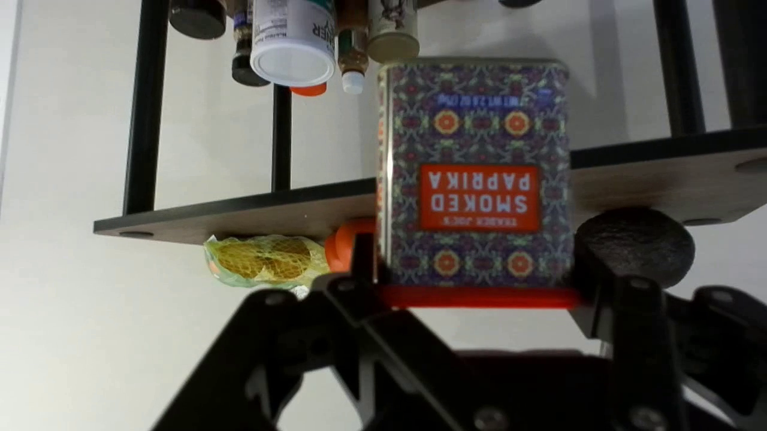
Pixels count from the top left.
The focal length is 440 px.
Query: How wide is the patterned smoked paprika tin seen at <476, 143>, so I know how far to open the claw?
Result: Probably around 6.1 centimeters.
Query: Camera-to-netted bag seen at <269, 260> range?
Result: It's 49.6 centimeters away.
